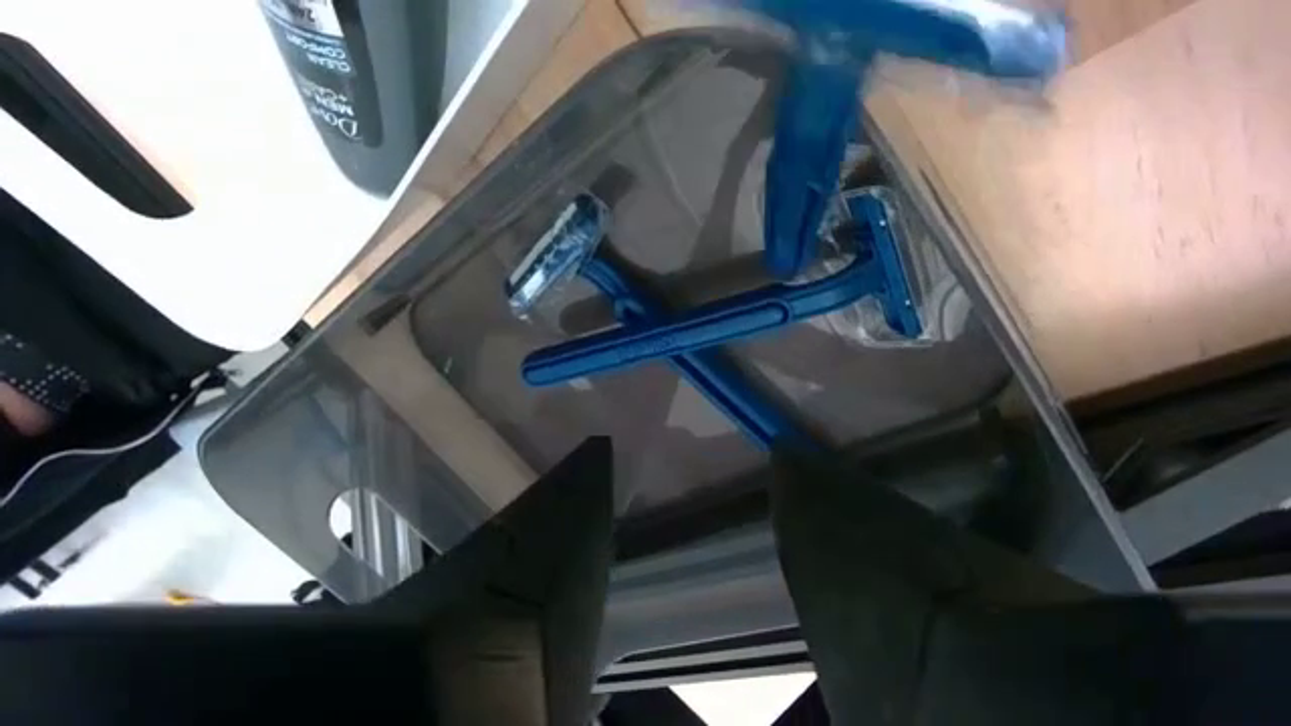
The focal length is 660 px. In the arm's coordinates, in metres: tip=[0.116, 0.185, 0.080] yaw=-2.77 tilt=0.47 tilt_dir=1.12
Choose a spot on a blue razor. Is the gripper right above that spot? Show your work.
Blue razor: at (777, 305)
Going straight down, the gripper lands at: (780, 279)
Offset right in the picture ≈ 0.000 m
Offset up in the picture ≈ -0.004 m
Picture right, in the arm's axes = (cos(yaw), sin(yaw)) = (cos(-2.77), sin(-2.77)) = (-0.932, -0.363)
Picture up, in the arm's axes = (-sin(yaw), cos(yaw)) = (0.363, -0.932)
Move = offset right × picture right + offset up × picture up = 0.000 × (-0.932, -0.363) + (-0.004) × (0.363, -0.932) = (-0.001, 0.004) m
Goal = tip + move = (0.116, 0.185) + (-0.001, 0.004) = (0.115, 0.189) m
Length of the move = √((-0.001)² + 0.004²) = 0.004 m
Lined up (within 0.02 m)? 0.004 < 0.02, so yes
